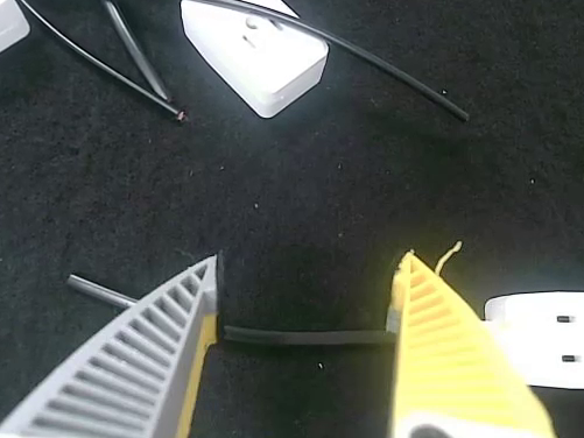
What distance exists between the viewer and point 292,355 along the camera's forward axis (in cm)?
16.7

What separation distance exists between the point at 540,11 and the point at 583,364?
14.6 cm

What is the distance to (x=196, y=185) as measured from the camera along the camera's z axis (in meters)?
0.176

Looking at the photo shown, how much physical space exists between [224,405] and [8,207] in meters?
0.091

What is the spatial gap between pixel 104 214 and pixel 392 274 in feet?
0.316

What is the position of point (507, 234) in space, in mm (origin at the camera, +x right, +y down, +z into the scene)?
(76, 5, 192)

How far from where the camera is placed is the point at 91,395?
0.074 m

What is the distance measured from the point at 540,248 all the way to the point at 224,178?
114 millimetres

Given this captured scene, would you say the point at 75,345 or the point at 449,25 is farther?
the point at 449,25

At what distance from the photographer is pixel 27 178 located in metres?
0.167

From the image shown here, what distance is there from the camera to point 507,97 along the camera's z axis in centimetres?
20.9

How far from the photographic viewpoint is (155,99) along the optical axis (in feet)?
0.585

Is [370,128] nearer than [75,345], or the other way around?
[75,345]

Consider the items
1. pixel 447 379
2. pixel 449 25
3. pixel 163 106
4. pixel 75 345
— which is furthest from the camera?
pixel 449 25

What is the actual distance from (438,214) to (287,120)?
2.49 inches

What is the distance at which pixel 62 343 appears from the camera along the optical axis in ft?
0.513

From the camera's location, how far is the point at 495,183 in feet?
0.646

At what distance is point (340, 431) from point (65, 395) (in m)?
0.108

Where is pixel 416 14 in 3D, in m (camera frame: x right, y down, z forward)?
(0.050, -0.083, 0.214)

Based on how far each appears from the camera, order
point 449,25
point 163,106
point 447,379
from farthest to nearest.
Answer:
point 449,25, point 163,106, point 447,379

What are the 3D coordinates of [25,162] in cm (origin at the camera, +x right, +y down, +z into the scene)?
(-8.6, -1.8, 16.9)

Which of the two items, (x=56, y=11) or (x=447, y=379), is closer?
(x=447, y=379)

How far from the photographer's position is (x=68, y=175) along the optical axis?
0.170m
